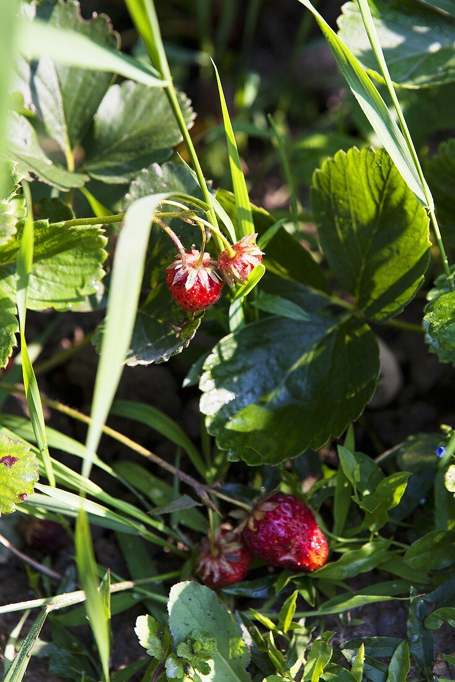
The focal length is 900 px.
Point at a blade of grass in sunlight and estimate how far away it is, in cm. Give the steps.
Pixel: (25, 356)
Opposite edges: (25, 183), (52, 483)
Size in the image = √((52 − 25)² + (483 − 183)²) = 301 px
Real size ≈ 8.9 cm
Distance from the camera = focal length × real size ÷ size in the image = 900 × 8.9 ÷ 301 = 26.6 cm
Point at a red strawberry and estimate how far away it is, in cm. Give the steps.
Pixel: (286, 534)
Opposite edges: (253, 509), (325, 563)
Size in the image = √((325 − 253)² + (563 − 509)²) = 90 px
Real size ≈ 2.9 cm
Distance from the camera = focal length × real size ÷ size in the image = 900 × 2.9 ÷ 90 = 29.0 cm
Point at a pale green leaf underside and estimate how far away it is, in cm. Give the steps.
Pixel: (371, 230)
Opposite edges: (348, 151), (397, 314)
Size in the image = √((397 − 348)² + (314 − 151)²) = 170 px
Real size ≈ 5.6 cm
Distance from the camera = focal length × real size ÷ size in the image = 900 × 5.6 ÷ 170 = 29.6 cm
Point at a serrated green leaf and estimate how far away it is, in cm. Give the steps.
Pixel: (292, 398)
Opposite edges: (206, 421), (375, 345)
Size in the image = √((375 − 206)² + (421 − 345)²) = 185 px
Real size ≈ 6.2 cm
Distance from the camera = focal length × real size ÷ size in the image = 900 × 6.2 ÷ 185 = 30.2 cm
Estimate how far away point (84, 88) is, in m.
0.326
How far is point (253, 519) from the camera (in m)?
0.296
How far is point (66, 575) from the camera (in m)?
0.310
